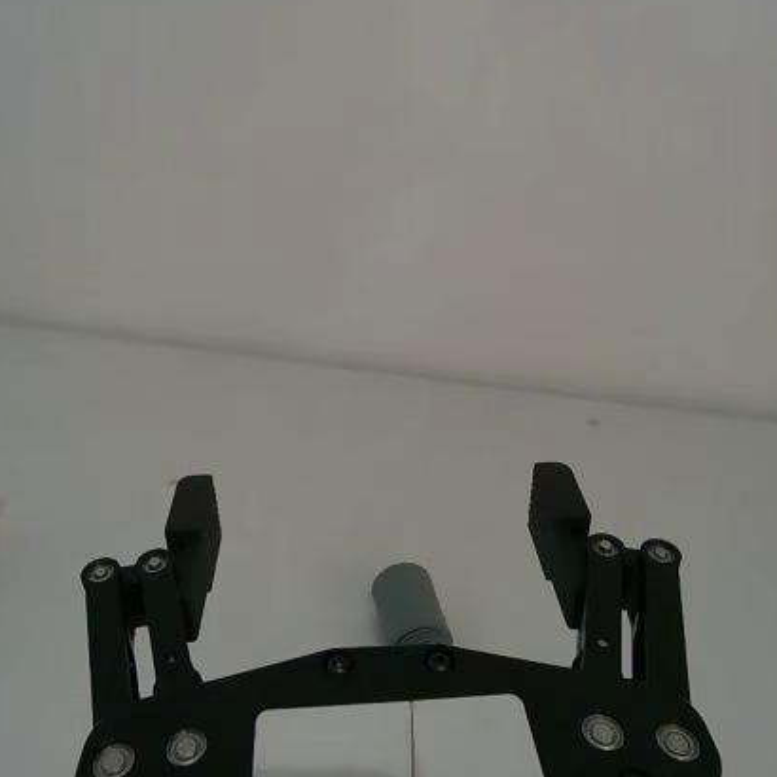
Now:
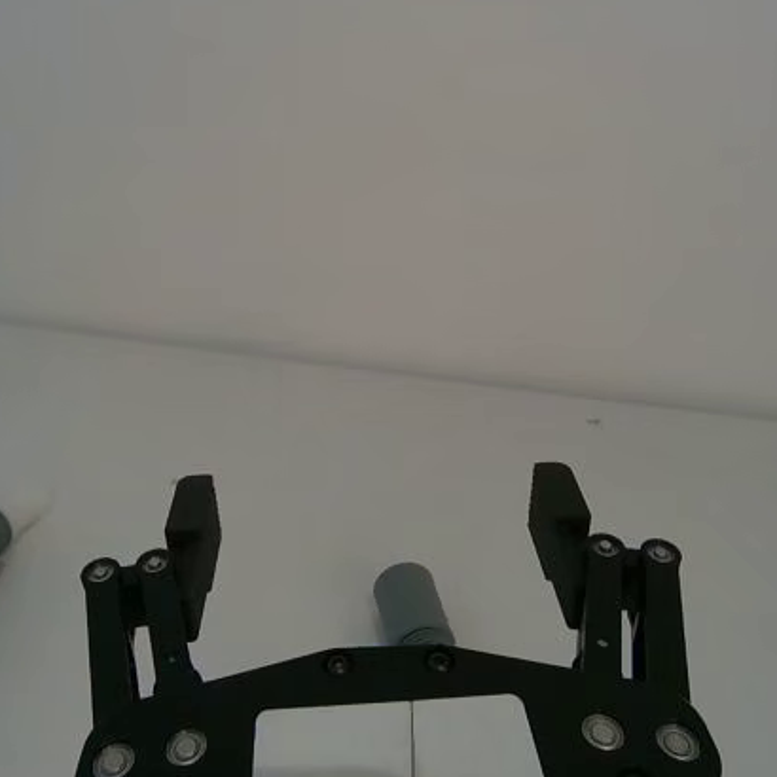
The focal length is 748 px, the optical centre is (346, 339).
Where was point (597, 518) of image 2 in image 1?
[597, 518]
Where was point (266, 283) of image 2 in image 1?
[264, 283]
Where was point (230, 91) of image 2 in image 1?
[227, 91]
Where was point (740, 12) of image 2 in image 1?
[738, 10]
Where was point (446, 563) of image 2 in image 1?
[445, 564]
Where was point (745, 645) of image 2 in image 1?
[745, 644]
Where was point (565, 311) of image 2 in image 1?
[564, 311]
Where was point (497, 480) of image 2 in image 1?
[496, 480]
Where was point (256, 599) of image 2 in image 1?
[254, 599]
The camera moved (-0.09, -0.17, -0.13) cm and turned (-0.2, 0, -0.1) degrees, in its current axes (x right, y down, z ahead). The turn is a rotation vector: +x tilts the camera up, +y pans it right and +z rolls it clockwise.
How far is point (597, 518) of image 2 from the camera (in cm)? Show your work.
Match in image 1: (597, 518)
Lens distortion: small
With the camera's turn undone = (597, 518) rotated by (0.2, 0, 0.1) degrees = (596, 516)
Shift in y = 516 - 518 = -2 px, too small to triangulate
Depth ≈ 41.9 cm
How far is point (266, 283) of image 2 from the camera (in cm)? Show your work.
Match in image 1: (264, 283)
Lens distortion: small
With the camera's turn undone = (264, 283) rotated by (0.2, 0, 0.1) degrees = (264, 280)
Shift in y = 280 - 283 = -3 px, too small to triangulate
Depth ≈ 54.8 cm
